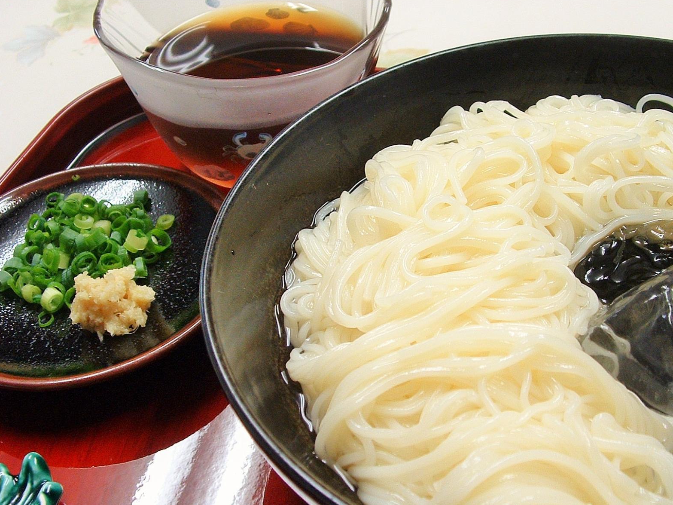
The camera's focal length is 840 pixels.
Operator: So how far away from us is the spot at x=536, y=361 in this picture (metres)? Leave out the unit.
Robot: 0.189
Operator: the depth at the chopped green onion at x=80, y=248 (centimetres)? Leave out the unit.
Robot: 24.7
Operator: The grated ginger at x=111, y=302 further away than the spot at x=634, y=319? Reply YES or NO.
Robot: YES.
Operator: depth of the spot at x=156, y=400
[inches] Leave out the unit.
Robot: 8.8
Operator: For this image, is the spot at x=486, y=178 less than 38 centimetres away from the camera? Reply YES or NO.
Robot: YES.
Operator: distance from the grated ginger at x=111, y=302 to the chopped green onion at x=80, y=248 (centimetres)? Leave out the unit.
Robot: 3.1
